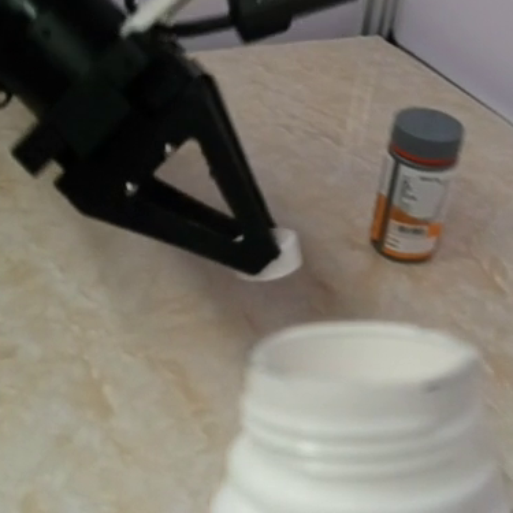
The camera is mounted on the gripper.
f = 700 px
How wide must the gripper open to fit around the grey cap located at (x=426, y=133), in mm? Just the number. 48
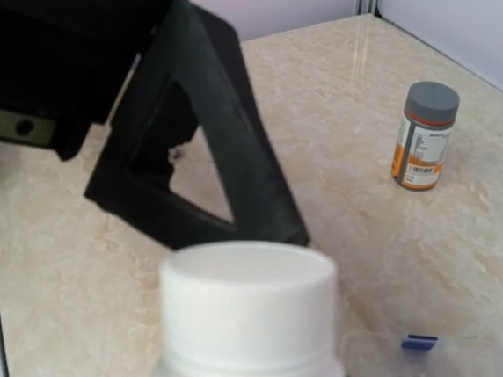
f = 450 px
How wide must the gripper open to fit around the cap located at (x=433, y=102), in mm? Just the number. 49
